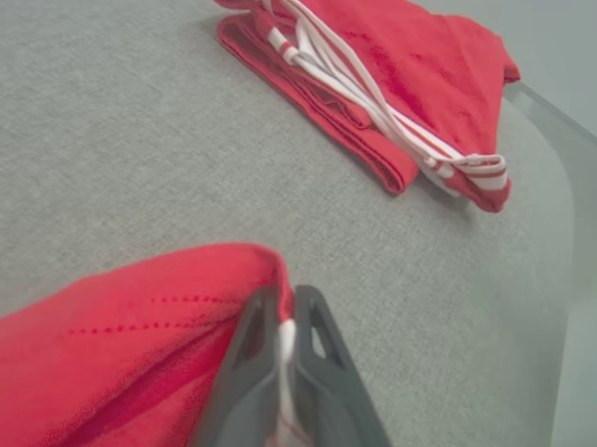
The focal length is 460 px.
pixel [214, 15] vs pixel [410, 236] closest	Pixel [410, 236].
pixel [138, 168] range from camera	18 cm.
sensor-to-pixel [356, 314] distance	19 cm.
which farther pixel [159, 27] vs pixel [408, 13]	Pixel [408, 13].
pixel [162, 94] camera depth	21 cm.
true distance pixel [138, 168] to pixel [408, 13]	22 cm.
distance from pixel [162, 94] to pixel [356, 314]	13 cm.
